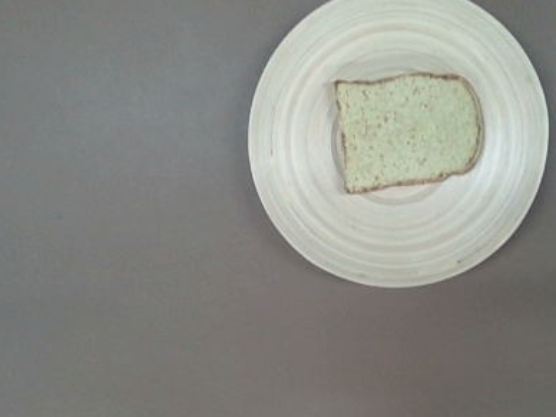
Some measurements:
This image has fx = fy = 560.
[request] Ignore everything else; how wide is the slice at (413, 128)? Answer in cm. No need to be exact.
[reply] 14
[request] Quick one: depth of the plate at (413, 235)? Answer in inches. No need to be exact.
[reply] 23
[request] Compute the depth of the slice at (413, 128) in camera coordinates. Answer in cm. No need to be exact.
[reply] 56
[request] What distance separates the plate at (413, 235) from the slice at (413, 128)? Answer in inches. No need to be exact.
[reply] 4
